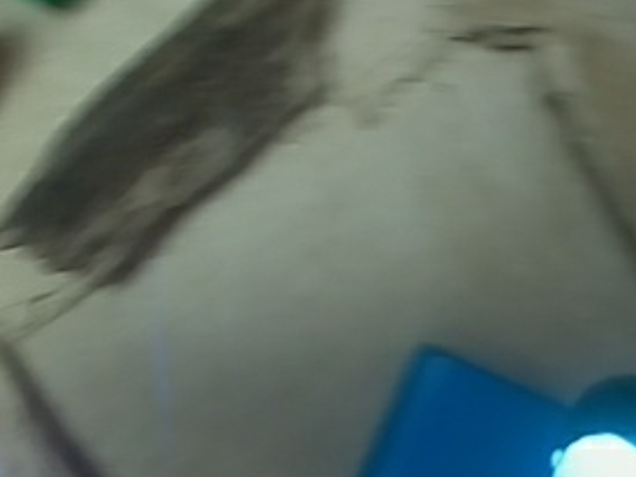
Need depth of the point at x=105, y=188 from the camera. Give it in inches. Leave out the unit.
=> 5
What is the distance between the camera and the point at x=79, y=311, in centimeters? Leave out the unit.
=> 13
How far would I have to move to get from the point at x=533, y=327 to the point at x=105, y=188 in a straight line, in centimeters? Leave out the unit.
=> 8
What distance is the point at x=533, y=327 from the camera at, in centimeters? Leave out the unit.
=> 14
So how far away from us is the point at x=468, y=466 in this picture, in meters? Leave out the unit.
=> 0.12
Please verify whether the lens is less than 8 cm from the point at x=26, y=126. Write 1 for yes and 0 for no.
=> 0
